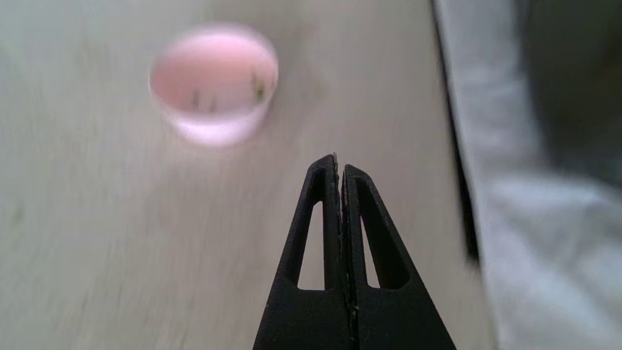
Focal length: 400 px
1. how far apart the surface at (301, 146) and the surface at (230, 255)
5 inches
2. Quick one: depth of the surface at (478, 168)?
About 14 inches from the camera.
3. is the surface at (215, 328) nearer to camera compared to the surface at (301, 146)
Yes
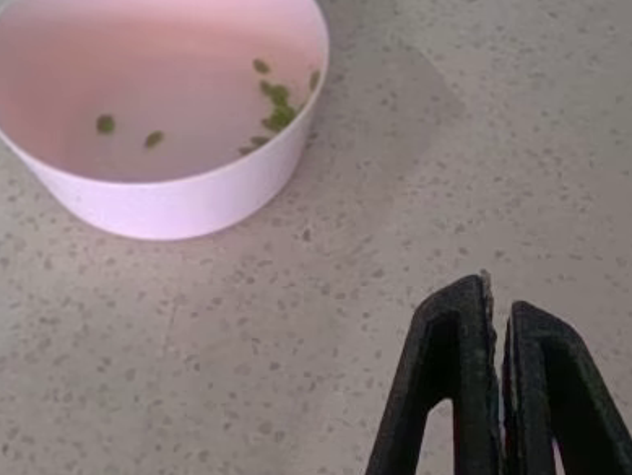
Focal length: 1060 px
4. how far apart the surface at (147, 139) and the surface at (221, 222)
2 inches
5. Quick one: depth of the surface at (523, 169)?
About 15 inches from the camera.
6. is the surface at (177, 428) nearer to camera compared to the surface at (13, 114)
Yes
